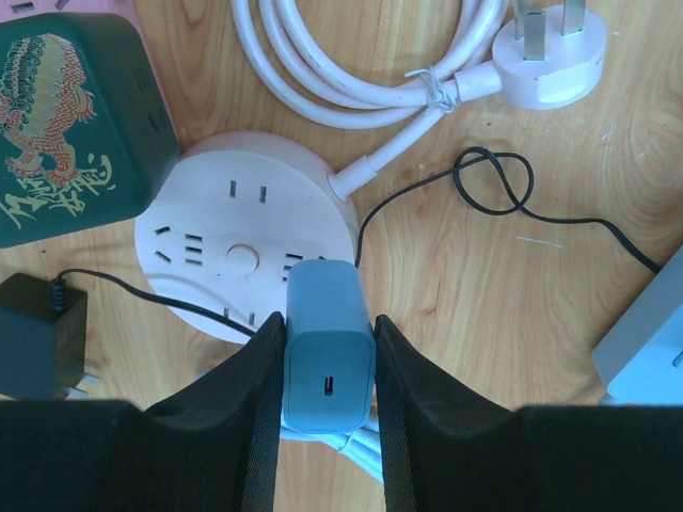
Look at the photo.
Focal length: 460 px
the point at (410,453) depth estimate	68 millimeters
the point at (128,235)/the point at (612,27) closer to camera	the point at (612,27)
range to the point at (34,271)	257 millimeters
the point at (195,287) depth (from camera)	216 millimeters
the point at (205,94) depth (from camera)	200 millimeters
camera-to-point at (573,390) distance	267 millimeters
